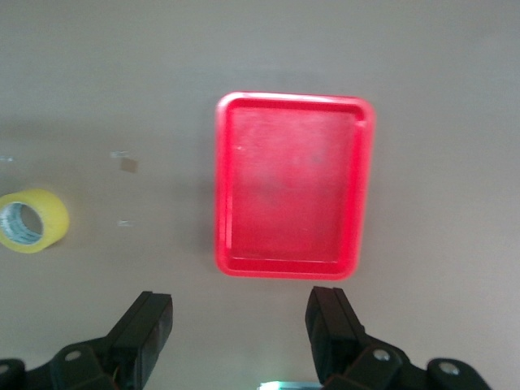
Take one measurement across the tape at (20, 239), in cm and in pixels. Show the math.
Actual size ≈ 11.5 cm
Edges: (34, 188), (34, 252)
Size in the image = 252 - 188 = 64 px
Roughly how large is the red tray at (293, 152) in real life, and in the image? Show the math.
Actual size ≈ 33.0 cm
Edges: (287, 278), (296, 95)
Size in the image = √((296 - 287)² + (278 - 95)²) = 183 px
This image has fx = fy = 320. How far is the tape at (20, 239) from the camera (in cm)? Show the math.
Depth = focal length · actual size / size in the image = 320 · 11.5 / 64 = 57.5 cm
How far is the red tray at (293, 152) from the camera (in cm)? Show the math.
Depth = focal length · actual size / size in the image = 320 · 33.0 / 183 = 57.7 cm
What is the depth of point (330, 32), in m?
0.522
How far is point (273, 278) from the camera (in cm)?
59.4
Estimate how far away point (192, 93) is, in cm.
54.5
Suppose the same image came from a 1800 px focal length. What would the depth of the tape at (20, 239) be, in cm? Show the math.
Depth = focal length · actual size / size in the image = 1800 · 11.5 / 64 = 323.4 cm
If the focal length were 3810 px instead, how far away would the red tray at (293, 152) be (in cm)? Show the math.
Depth = focal length · actual size / size in the image = 3810 · 33.0 / 183 = 687.0 cm
